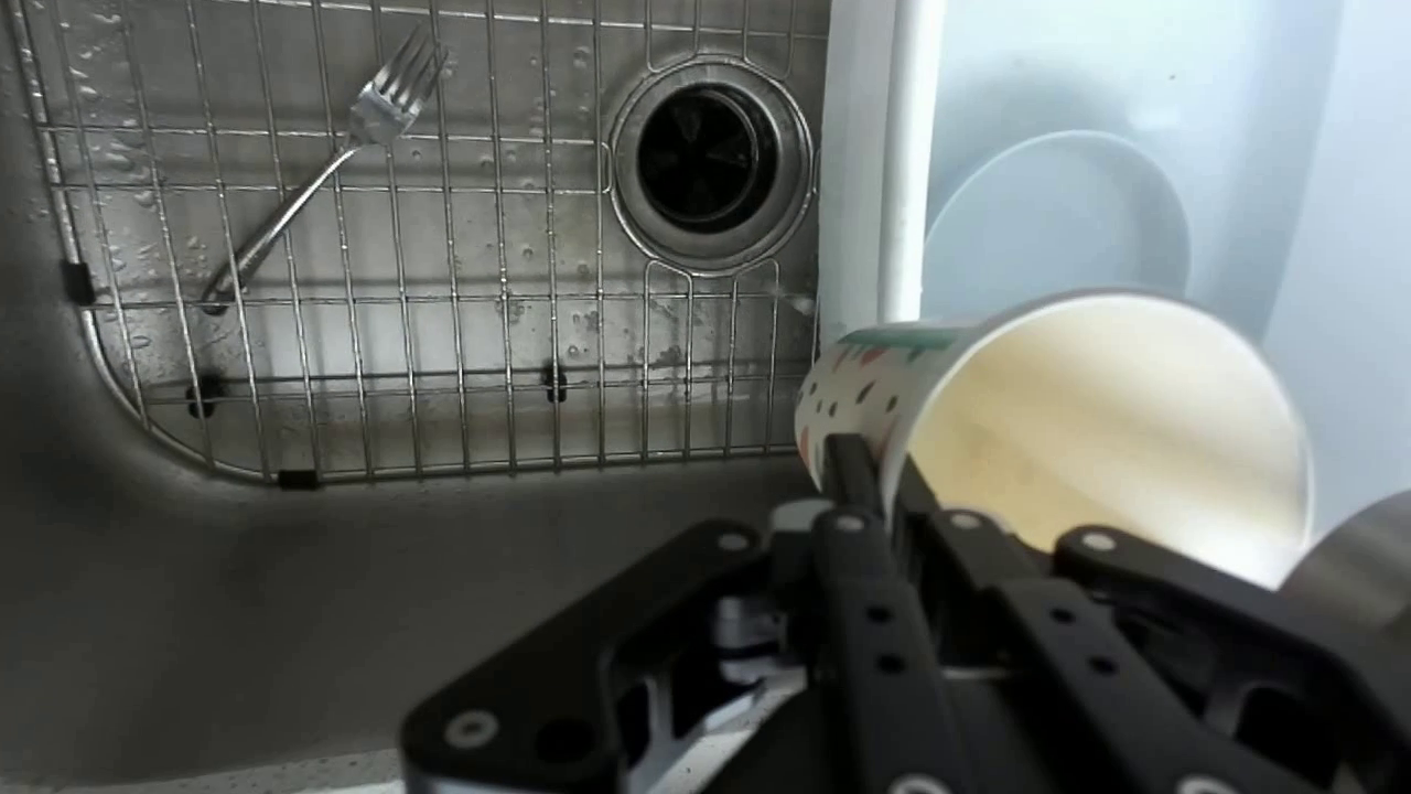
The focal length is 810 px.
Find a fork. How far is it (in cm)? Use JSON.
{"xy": [394, 95], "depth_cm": 40.6}
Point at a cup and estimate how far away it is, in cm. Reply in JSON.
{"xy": [1089, 411], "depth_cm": 20.9}
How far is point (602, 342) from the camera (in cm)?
49.3
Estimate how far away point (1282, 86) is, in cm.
45.5
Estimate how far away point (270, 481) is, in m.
0.46
